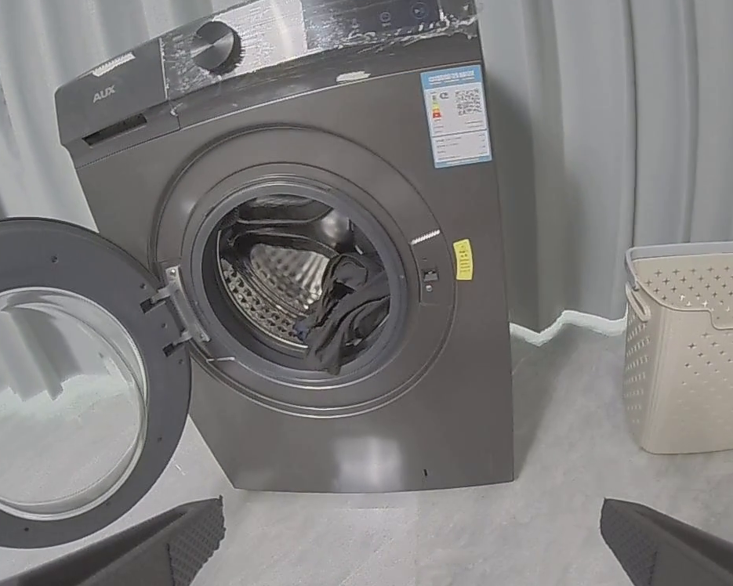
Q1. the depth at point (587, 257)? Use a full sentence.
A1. The range from the camera to point (587, 257) is 1.053 m.

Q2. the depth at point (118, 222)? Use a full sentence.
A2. The range from the camera to point (118, 222) is 0.562 m.

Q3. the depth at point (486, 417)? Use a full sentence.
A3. The range from the camera to point (486, 417) is 0.622 m.

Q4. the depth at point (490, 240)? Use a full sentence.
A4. The range from the camera to point (490, 240) is 0.489 m.

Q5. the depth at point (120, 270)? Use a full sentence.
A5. The range from the camera to point (120, 270) is 0.516 m.

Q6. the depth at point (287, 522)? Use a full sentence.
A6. The range from the camera to point (287, 522) is 0.747 m.

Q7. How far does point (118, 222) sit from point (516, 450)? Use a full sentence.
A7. Point (516, 450) and point (118, 222) sit about 0.840 m from each other.

